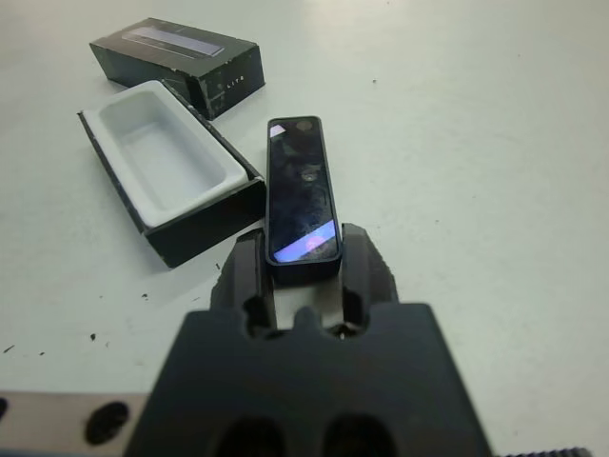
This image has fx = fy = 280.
How far away does the spot at x=576, y=326 sit from the point where this was shot, in cm? Digits only.
11.4

Pick the farther one: the spot at x=589, y=89 or the spot at x=108, y=24.
spot at x=108, y=24

Note to self: check how much farther the spot at x=141, y=260 is from the camera than the spot at x=78, y=340. Use cm. Digits only.
2.0

Checking: how far is the spot at x=304, y=123 from my camera right now, in cm? Digits only.
15.4

